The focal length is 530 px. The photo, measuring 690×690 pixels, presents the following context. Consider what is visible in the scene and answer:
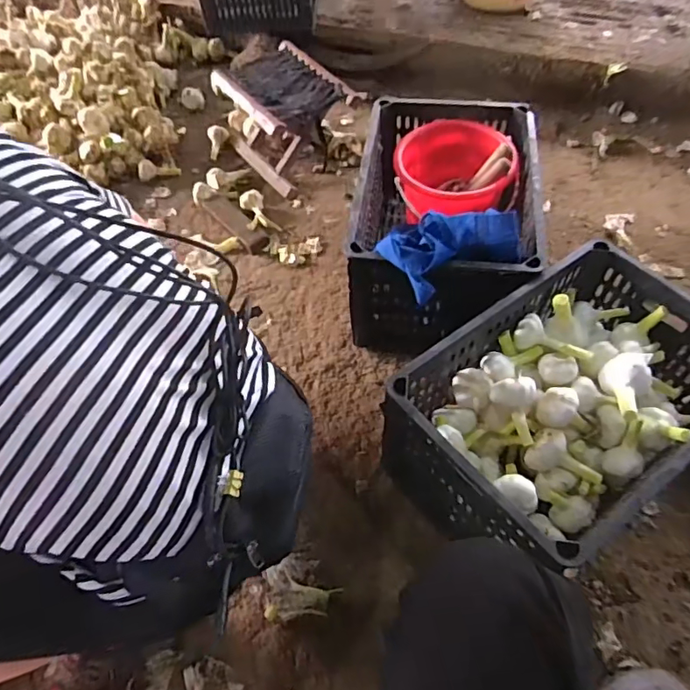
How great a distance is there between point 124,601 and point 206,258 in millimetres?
757

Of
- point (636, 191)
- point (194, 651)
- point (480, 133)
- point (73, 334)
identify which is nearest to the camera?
point (73, 334)

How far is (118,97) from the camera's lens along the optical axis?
139.6 centimetres

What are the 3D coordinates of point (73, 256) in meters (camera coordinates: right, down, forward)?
(-0.247, -0.078, 0.500)

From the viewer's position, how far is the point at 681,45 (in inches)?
53.09

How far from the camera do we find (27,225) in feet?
1.623

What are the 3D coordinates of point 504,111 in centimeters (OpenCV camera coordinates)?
(30.7, -44.2, 102.9)

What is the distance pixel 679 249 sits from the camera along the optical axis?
43.28 inches

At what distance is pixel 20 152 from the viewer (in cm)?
57.5

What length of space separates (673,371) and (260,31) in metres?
1.396

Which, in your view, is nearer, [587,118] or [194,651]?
[194,651]

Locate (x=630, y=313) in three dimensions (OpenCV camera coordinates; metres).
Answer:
(0.456, -0.047, 0.825)

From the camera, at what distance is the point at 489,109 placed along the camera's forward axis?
3.395ft

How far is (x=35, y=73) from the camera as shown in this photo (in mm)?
1447

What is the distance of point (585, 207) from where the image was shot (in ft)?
3.934

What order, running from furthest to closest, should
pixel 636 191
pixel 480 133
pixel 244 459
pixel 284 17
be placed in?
pixel 284 17 → pixel 636 191 → pixel 480 133 → pixel 244 459

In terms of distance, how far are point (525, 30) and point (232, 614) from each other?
1.551m

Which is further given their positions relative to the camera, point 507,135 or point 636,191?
point 636,191

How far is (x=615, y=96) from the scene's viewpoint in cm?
137.3

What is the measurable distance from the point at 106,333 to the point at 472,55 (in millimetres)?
1330

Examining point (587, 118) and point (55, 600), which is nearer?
point (55, 600)

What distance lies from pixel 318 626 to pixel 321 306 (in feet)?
1.878

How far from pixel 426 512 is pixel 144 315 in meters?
0.494
